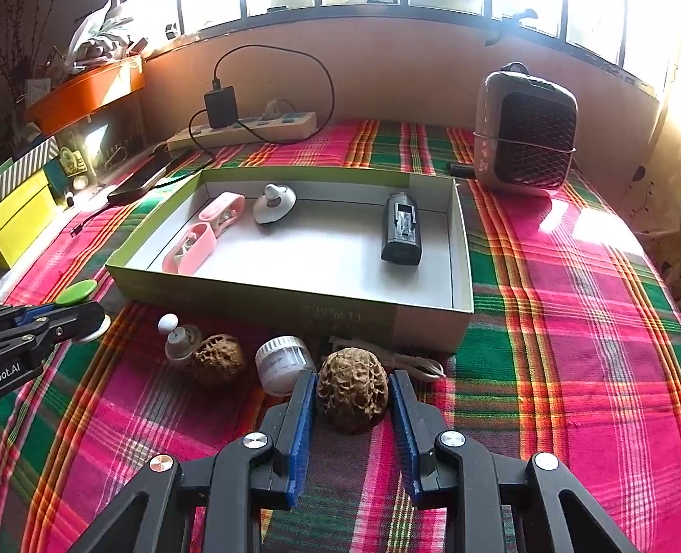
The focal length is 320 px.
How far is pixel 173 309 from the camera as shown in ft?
0.638

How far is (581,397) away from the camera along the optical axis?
0.433 feet

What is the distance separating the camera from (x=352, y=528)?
10.1cm

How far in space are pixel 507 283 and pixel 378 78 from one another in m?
0.426

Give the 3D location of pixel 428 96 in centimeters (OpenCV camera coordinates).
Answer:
(14.5, -30.8, 45.7)

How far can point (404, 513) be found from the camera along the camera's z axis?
0.342ft

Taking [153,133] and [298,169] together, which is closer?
[298,169]

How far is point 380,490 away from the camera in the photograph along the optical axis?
0.113 meters

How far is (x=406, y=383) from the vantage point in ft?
0.343

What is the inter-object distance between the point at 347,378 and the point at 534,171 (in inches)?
11.72

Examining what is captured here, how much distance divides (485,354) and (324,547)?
5.16 inches

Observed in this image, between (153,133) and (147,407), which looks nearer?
(147,407)

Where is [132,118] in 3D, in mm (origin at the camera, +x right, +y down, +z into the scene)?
(-426, -333, 482)

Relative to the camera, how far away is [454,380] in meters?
0.151

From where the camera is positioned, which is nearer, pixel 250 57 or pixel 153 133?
pixel 250 57

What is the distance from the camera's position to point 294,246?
235mm

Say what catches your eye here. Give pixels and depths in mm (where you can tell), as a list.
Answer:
- small heater (525, 133): 244 mm
- box (301, 311): 164 mm
- small white jar (283, 362): 135 mm
- white cable (413, 365)
- brown walnut (352, 389): 98 mm

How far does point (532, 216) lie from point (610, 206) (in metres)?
0.186
